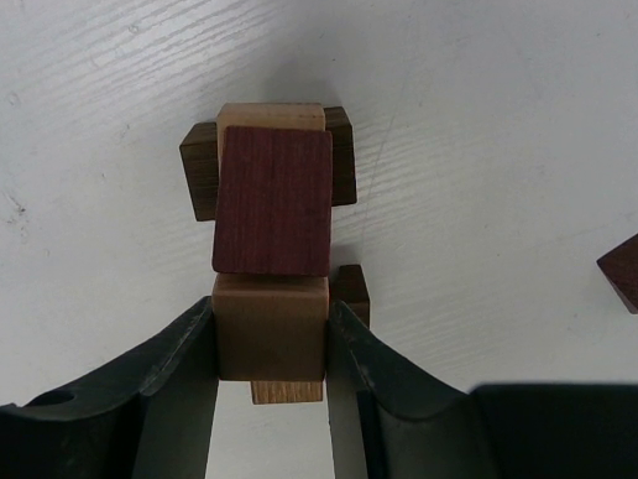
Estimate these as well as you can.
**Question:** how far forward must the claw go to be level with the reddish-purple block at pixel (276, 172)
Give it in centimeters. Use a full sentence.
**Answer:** For the fingertips to be even with the reddish-purple block at pixel (276, 172), the arm must advance 1.6cm.

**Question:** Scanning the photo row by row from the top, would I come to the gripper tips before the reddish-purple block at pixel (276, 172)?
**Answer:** No.

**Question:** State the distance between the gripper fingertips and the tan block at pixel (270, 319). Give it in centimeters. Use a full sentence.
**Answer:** The distance separating the tan block at pixel (270, 319) from the fingertips is 2.3cm.

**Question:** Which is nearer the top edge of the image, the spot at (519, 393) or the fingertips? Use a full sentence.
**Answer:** The fingertips are nearer the top of the image than the spot at (519, 393).

